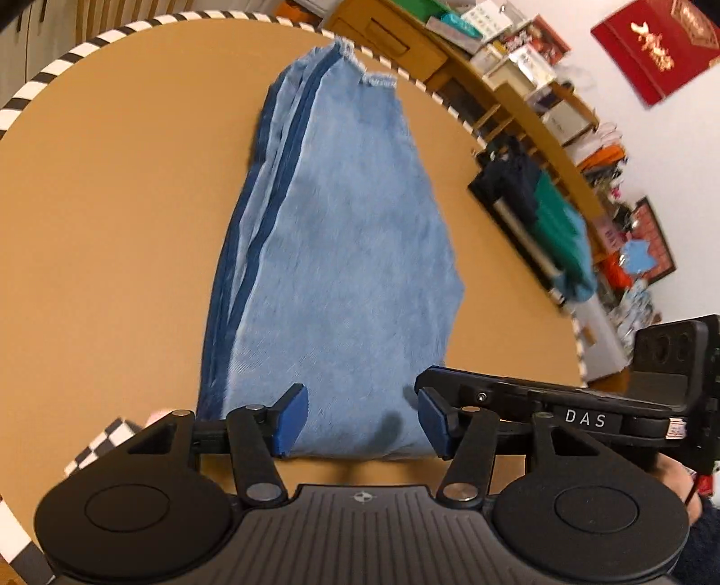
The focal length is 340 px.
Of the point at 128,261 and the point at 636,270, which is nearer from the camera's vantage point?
the point at 128,261

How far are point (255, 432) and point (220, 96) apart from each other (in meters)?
0.293

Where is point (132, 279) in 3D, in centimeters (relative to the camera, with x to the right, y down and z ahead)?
(-13.1, -1.6, 15.7)

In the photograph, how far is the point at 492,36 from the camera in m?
0.687

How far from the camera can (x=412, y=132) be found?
17.01 inches

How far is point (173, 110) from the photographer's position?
0.669ft

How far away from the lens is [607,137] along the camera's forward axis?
76.5cm

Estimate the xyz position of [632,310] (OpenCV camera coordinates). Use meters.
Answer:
(1.035, 0.012, 0.995)

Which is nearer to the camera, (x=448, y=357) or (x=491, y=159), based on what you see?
(x=448, y=357)

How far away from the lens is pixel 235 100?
9.91 inches

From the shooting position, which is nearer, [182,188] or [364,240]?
[182,188]

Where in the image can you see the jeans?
(342, 252)

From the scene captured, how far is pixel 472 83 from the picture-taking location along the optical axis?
30.10 inches

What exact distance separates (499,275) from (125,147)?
1.364ft

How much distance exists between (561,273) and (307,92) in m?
0.447

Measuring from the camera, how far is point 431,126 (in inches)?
19.21

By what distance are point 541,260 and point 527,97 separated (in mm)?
591

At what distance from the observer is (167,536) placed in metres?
0.041
